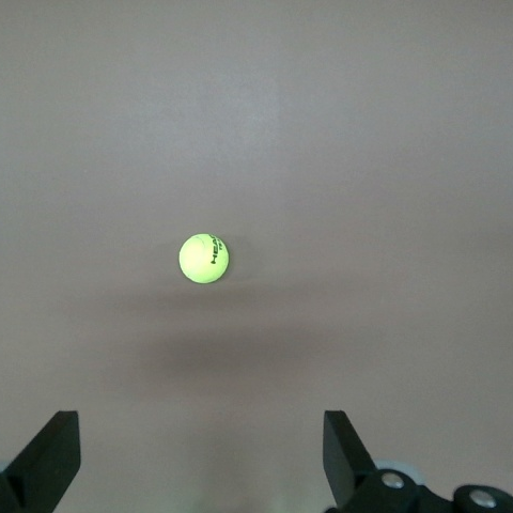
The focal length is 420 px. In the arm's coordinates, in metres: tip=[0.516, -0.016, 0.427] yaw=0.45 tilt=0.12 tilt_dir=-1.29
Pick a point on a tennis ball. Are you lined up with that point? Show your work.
Tennis ball: pixel (202, 257)
Going straight down, the gripper lands at: (227, 243)
Gap right in the picture ≈ -0.030 m
Gap up in the picture ≈ -0.008 m
Picture right, in the arm's axes = (cos(yaw), sin(yaw)) = (cos(0.45), sin(0.45)) = (0.900, 0.435)
Picture up, in the arm's axes = (-sin(yaw), cos(yaw)) = (-0.435, 0.900)
Move = gap right * picture right + gap up * picture up = -0.030 * (0.900, 0.435) + (-0.008) * (-0.435, 0.900) = (-0.024, -0.020) m
Goal = tip + move = (0.516, -0.016) + (-0.024, -0.020) = (0.492, -0.036) m
Length of the move = sqrt((-0.024)^2 + (-0.020)^2) = 0.031 m
Lined up (within 0.02 m)? 0.031 >= 0.02, so no
